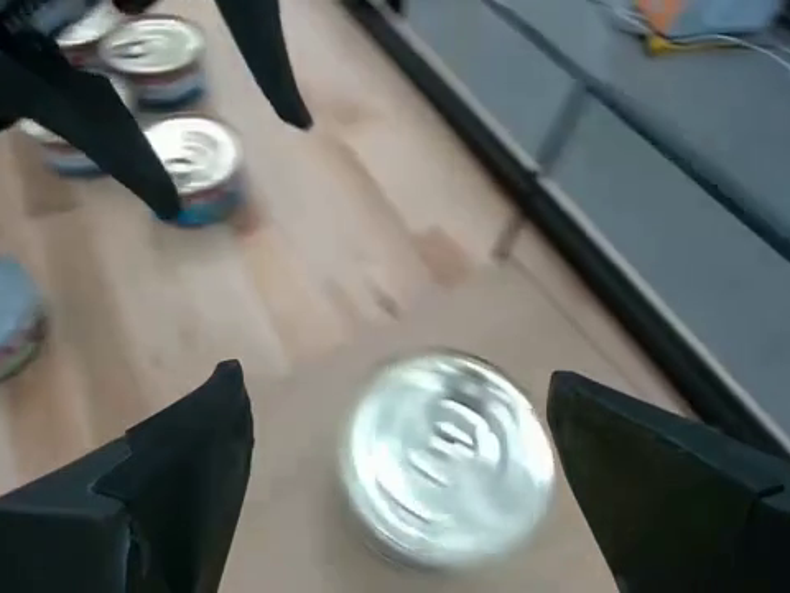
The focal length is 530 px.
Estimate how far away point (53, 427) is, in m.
0.324
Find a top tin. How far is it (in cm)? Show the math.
Pixel: (153, 46)
Edge pixels: (101, 44), (203, 44)
Size in the image = 203 - 101 = 102 px
True size ≈ 8.8 cm
Depth = focal length · true size / size in the image = 530 · 8.8 / 102 = 45.7 cm
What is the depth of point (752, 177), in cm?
171.2
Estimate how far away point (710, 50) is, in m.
2.053
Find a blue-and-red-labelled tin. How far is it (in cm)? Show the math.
Pixel: (193, 140)
Edge pixels: (184, 114), (219, 221)
Size in the image = √((219 - 184)² + (221 - 114)²) = 113 px
True size ≈ 8.8 cm
Depth = focal length · true size / size in the image = 530 · 8.8 / 113 = 41.3 cm
